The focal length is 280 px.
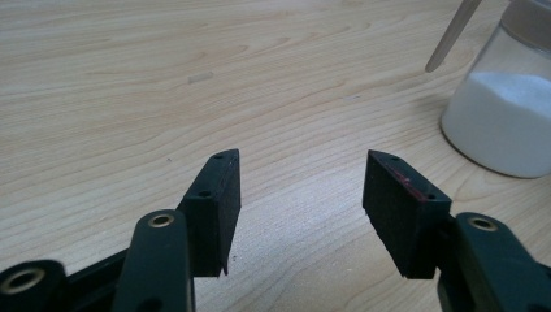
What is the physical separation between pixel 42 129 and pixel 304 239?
0.180 m

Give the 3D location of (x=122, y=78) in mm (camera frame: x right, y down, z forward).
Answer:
(-123, -63, 226)

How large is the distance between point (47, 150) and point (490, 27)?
0.495m

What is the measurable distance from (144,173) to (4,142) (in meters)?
0.092

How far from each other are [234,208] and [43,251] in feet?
0.339

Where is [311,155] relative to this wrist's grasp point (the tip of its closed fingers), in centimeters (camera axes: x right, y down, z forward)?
(1.3, -0.8, 7.0)

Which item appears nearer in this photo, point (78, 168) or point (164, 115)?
point (78, 168)

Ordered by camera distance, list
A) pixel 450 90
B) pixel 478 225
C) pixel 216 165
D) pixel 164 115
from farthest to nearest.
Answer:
pixel 450 90 → pixel 164 115 → pixel 216 165 → pixel 478 225

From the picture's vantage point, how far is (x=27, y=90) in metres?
0.206

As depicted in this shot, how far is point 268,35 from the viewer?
30.0 cm

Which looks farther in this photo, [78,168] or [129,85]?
[129,85]

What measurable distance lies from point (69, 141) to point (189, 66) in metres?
0.111

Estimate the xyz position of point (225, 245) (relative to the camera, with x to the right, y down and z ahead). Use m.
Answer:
(-0.014, 0.025, 0.081)

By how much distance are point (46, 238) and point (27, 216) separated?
0.018 metres

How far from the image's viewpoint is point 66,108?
19.6 cm

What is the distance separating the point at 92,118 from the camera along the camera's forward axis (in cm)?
19.1

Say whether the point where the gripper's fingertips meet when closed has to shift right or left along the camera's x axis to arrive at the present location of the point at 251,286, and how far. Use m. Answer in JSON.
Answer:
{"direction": "left", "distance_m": 0.020}

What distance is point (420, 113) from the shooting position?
0.736ft

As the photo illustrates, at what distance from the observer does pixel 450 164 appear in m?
0.187

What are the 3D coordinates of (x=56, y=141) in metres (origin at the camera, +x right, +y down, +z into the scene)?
(-0.137, -0.010, 0.175)

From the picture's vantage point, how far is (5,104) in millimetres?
194

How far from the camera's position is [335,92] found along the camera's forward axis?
0.235m

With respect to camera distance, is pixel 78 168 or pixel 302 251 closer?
pixel 302 251

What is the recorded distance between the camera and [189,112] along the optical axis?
0.203 meters

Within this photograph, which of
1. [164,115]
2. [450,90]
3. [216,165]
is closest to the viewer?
[216,165]

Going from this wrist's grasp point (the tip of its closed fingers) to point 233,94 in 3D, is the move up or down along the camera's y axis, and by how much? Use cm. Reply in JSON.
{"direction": "up", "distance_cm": 5.6}

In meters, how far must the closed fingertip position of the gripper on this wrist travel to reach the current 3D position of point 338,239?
0.052
